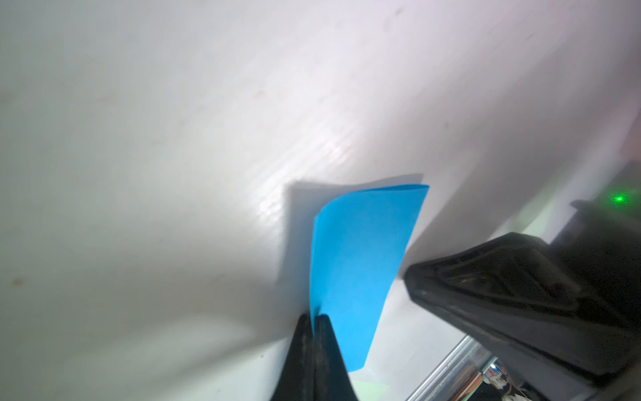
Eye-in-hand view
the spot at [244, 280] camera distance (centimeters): 7.1
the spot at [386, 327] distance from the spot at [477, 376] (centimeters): 64.1
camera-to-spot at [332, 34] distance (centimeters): 4.8
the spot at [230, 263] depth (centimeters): 6.5
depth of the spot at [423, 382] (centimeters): 29.7
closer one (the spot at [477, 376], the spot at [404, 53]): spot at [404, 53]
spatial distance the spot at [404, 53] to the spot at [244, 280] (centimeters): 7.6
